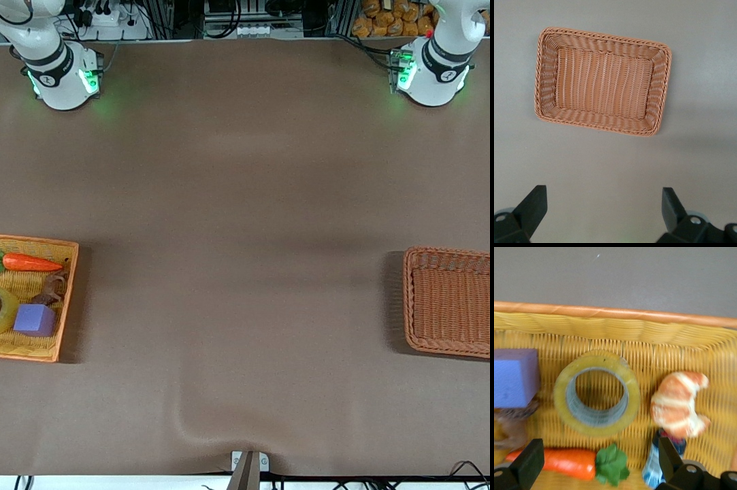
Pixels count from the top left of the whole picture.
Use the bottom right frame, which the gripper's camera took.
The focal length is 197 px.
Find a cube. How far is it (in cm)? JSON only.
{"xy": [504, 377], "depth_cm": 22.6}
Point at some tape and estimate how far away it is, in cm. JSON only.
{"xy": [597, 393], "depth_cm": 30.1}
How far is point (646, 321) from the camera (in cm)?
21.9
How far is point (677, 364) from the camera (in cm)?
28.6
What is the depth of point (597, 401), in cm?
30.3
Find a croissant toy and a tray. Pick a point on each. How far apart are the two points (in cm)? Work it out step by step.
Croissant toy: pixel (677, 404), depth ≈ 25.4 cm
Tray: pixel (603, 323), depth ≈ 22.8 cm
Offset across the image ≈ 13.8 cm
Depth offset = 25.4 - 22.8 = 2.6 cm
Straight-line distance = √(offset across the image² + depth offset²) = √(13.8² + 2.6²) = 14.0 cm
